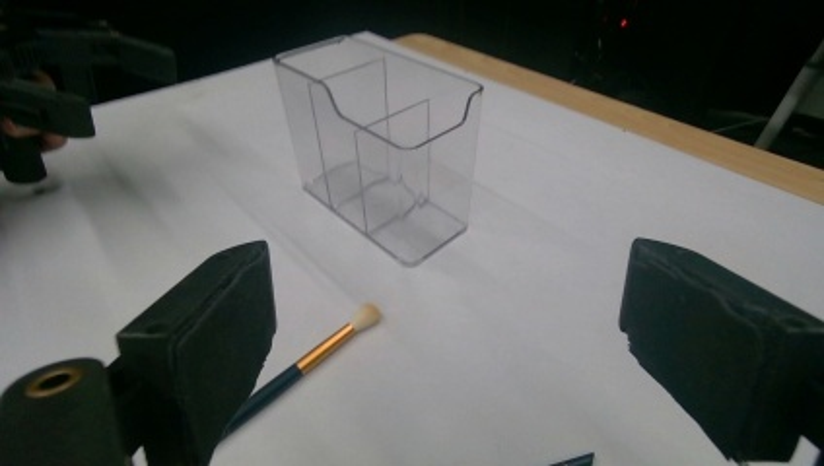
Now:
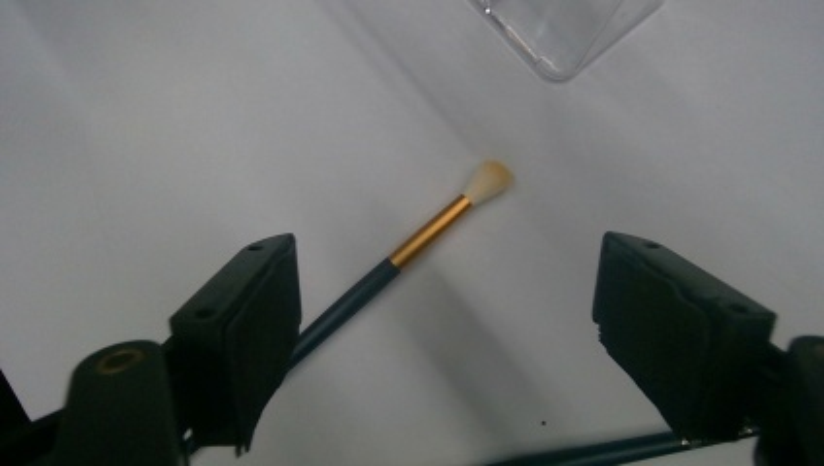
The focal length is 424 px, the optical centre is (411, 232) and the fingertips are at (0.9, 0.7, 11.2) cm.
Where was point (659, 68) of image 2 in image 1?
[470, 258]
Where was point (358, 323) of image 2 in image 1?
[266, 416]
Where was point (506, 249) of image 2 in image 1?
[380, 357]
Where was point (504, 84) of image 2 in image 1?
[378, 269]
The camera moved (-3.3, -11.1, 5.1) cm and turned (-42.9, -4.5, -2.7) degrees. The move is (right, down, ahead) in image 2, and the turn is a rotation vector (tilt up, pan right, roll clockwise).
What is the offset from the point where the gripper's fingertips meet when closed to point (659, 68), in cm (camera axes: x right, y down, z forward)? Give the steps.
Match in image 1: (470, 258)
Lens distortion: small
Corrected for the turn = (470, 258) rotated by (42.9, 4.5, 2.7) degrees = (536, -114)
Parallax in y = -114 - 68 = -182 px
Pixels from centre = -114 - 232 = -346 px
Depth = (focal length * move down - pixels from centre * move ahead) / parallax = (424 * (-11.1) - (-346) * 5.1) / (-182) = (-4706.4 - (-1764.6)) / (-182) = -2941.8 / (-182) = 16.2 cm
Right of the camera = (x - centre x) * depth / focal length = (659 - 411) * 16.2 / 424 = 9.5 cm
Down from the camera = (y - centre y) * depth / focal length = (68 - 232) * 16.2 / 424 = -6.3 cm
Offset = (right, down, depth) - fingertips = (9.5, -6.3, 16.2) - (0.9, 0.7, 11.2) = (8.6, -7.0, 5.0) cm
Is that point where the fingertips would close? no
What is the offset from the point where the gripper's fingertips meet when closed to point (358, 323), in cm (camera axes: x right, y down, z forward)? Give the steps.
Match in image 1: (266, 416)
Lens distortion: small
Corrected for the turn = (266, 416) rotated by (42.9, 4.5, 2.7) degrees = (306, 76)
Parallax in y = 76 - 323 = -247 px
Pixels from centre = 76 - 232 = -156 px
Depth = (focal length * move down - pixels from centre * move ahead) / parallax = (424 * (-11.1) - (-156) * 5.1) / (-247) = (-4706.4 - (-795.6)) / (-247) = -3910.8 / (-247) = 15.8 cm
Right of the camera = (x - centre x) * depth / focal length = (358 - 411) * 15.8 / 424 = -2.0 cm
Down from the camera = (y - centre y) * depth / focal length = (323 - 232) * 15.8 / 424 = 3.4 cm
Offset = (right, down, depth) - fingertips = (-2.0, 3.4, 15.8) - (0.9, 0.7, 11.2) = (-2.9, 2.7, 4.6) cm
Is that point where the fingertips would close? no
